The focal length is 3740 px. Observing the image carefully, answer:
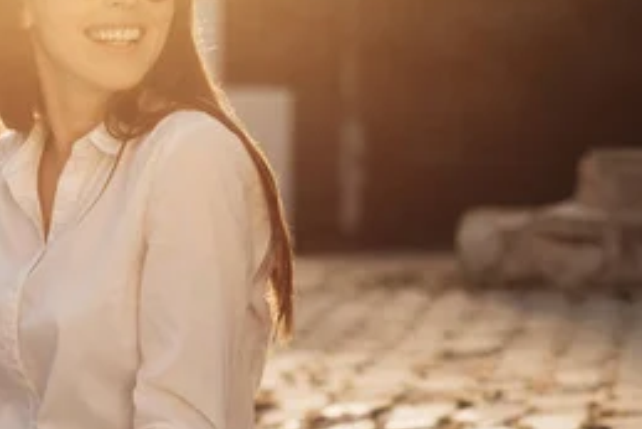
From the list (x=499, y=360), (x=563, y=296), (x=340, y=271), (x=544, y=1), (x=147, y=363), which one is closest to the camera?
(x=147, y=363)

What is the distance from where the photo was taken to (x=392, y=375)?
44.4 feet

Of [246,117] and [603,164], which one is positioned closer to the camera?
[603,164]

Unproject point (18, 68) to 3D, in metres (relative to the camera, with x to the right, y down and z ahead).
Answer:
(-0.46, -0.22, 5.73)

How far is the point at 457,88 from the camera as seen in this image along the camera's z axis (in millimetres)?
33620

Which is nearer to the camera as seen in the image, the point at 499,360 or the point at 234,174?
the point at 234,174

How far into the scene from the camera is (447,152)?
33850 millimetres

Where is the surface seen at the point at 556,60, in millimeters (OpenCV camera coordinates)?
(2059, -1343, 32802)

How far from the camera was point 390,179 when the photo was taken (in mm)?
34655

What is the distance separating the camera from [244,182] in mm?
5357

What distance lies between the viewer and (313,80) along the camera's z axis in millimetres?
36370

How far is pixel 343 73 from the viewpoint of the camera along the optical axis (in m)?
35.5

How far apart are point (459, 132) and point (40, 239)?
28.3 meters

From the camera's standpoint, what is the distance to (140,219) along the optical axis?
17.3ft

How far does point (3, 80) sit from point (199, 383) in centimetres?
81

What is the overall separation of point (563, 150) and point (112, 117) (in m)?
27.7

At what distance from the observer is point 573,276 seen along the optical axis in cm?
1908

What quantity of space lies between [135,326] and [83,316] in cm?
8

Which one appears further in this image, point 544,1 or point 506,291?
point 544,1

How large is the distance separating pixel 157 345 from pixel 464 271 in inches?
582

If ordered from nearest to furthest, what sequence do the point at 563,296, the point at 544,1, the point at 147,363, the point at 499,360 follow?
the point at 147,363 < the point at 499,360 < the point at 563,296 < the point at 544,1

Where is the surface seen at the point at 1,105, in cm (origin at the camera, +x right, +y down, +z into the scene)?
(-49, -17, 575)

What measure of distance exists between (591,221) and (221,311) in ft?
45.5
